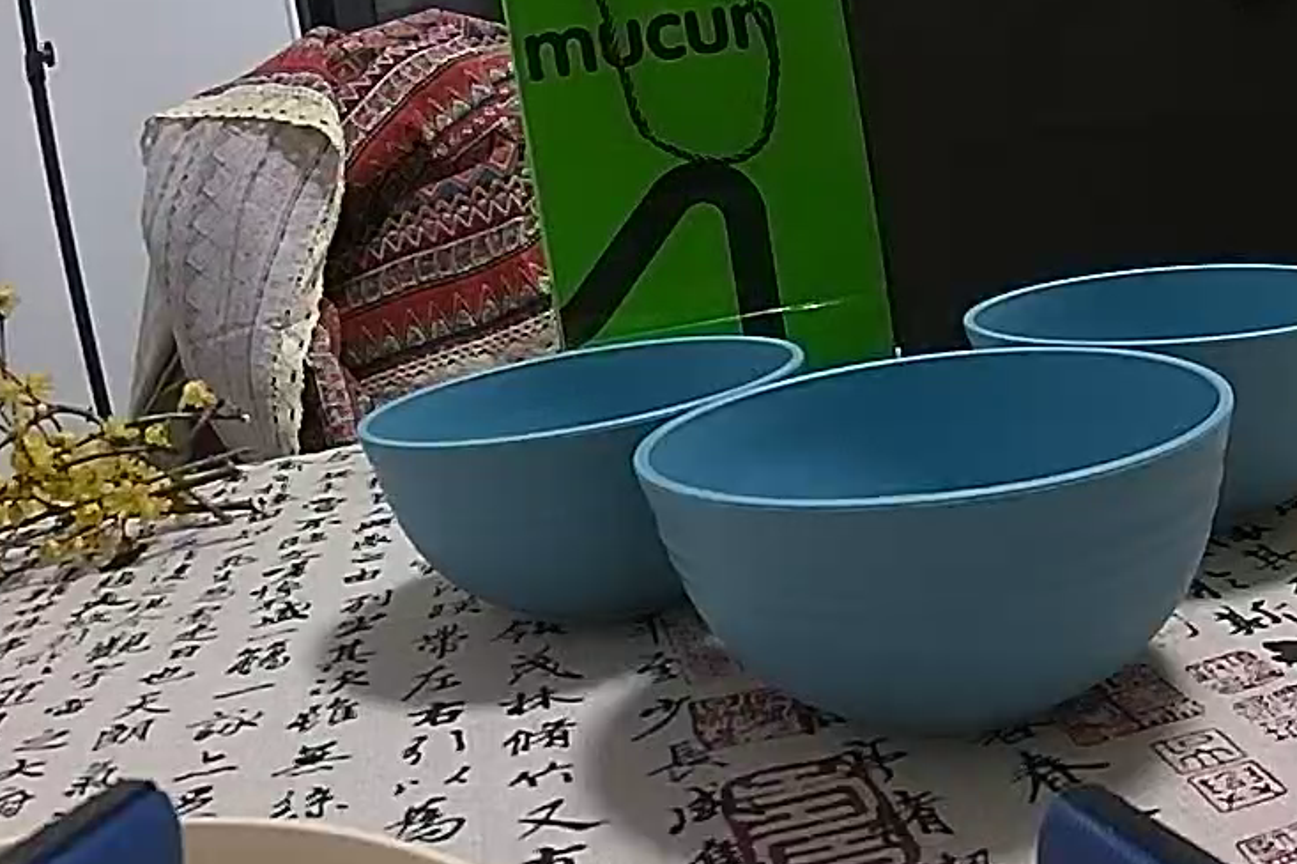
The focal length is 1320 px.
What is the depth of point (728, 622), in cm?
31.2
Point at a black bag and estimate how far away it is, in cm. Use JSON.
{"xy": [1106, 32], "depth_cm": 58.2}
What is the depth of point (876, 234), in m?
0.684
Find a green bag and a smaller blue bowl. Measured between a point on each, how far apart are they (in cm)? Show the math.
Green bag: pixel (694, 135), depth ≈ 66.2 cm
Smaller blue bowl: pixel (506, 471), depth ≈ 38.4 cm
Gap across the image ≈ 19.0 cm
Depth gap = 66.2 - 38.4 = 27.8 cm
Straight-line distance = √(gap across the image² + depth gap²) = √(19.0² + 27.8²) = 33.7 cm
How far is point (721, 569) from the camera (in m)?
0.301
